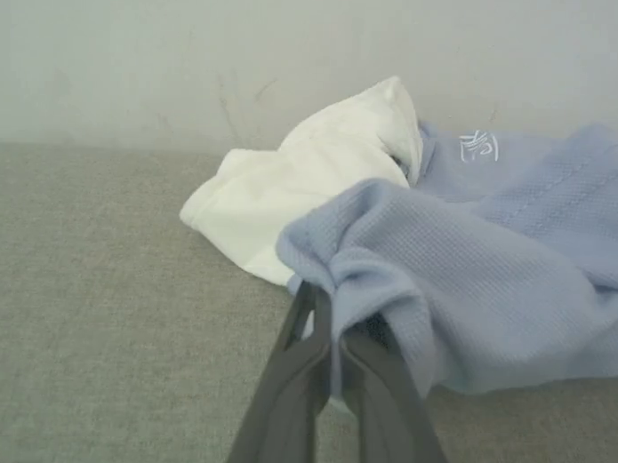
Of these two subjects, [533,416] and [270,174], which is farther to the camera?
[270,174]

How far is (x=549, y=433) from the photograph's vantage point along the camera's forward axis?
0.511ft

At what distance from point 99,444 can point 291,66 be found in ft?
1.116

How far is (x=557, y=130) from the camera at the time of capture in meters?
0.443

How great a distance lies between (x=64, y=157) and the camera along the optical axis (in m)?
0.307

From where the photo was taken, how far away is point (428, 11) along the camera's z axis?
0.367 m

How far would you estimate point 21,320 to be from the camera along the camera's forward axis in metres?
0.192

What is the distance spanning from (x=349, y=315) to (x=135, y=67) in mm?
401

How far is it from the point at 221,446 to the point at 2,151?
27.3cm

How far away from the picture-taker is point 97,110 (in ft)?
1.439

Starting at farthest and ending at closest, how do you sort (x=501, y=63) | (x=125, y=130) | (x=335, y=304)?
(x=125, y=130), (x=501, y=63), (x=335, y=304)

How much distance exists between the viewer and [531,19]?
1.206ft

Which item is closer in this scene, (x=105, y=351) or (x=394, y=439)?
(x=394, y=439)

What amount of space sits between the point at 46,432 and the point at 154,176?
170 mm

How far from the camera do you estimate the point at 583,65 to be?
395 millimetres

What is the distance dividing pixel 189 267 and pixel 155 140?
0.282 metres

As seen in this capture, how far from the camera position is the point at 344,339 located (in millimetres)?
79

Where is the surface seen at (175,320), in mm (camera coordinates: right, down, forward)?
(-56, 38, 193)

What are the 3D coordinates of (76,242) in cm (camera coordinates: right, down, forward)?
(-11.6, 0.6, 23.1)

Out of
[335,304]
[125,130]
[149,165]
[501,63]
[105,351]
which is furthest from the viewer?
[125,130]

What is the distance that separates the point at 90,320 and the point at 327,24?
30.4 cm

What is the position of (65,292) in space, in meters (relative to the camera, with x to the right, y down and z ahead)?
(-0.107, 0.027, 0.204)
